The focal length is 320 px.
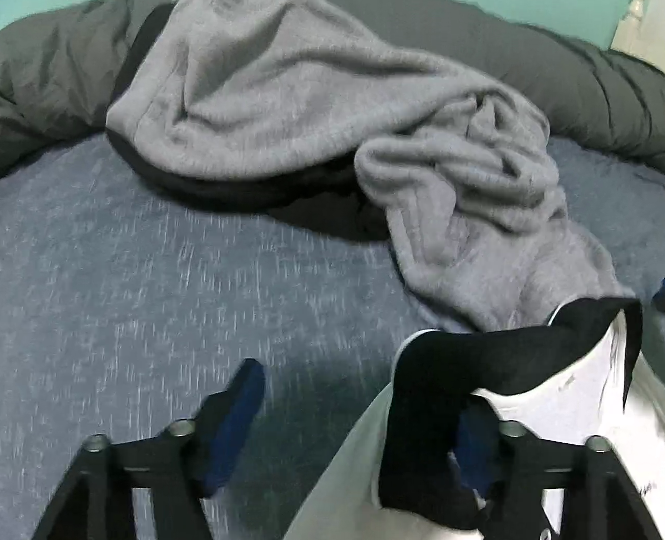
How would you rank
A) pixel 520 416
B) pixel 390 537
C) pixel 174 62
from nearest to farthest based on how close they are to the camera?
pixel 390 537
pixel 520 416
pixel 174 62

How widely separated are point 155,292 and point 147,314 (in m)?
0.018

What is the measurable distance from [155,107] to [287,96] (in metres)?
0.112

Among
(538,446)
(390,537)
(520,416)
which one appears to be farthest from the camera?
(520,416)

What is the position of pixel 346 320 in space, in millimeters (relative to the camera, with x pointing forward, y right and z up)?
(215, 9, -34)

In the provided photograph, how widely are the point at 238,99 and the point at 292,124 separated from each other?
58 millimetres

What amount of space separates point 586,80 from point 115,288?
2.574 feet

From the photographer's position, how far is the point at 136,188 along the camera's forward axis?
26.7 cm

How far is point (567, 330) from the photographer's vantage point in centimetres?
16.9

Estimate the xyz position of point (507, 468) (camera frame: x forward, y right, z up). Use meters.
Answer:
(0.060, 0.044, -0.050)

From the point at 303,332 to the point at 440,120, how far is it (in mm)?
184

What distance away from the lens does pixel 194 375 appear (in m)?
0.179

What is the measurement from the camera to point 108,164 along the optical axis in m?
0.280

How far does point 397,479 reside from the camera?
130 millimetres

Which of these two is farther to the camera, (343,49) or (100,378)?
(343,49)

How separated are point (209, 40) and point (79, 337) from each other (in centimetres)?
26.3

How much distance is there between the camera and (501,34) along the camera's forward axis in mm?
369

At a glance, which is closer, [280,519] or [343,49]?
[280,519]

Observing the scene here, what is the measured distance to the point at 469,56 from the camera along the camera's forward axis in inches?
14.09

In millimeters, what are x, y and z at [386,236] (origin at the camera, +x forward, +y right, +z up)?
(254, 43, 27)

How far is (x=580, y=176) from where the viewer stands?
1.298 feet

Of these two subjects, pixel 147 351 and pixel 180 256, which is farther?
pixel 180 256

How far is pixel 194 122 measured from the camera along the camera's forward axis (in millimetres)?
223
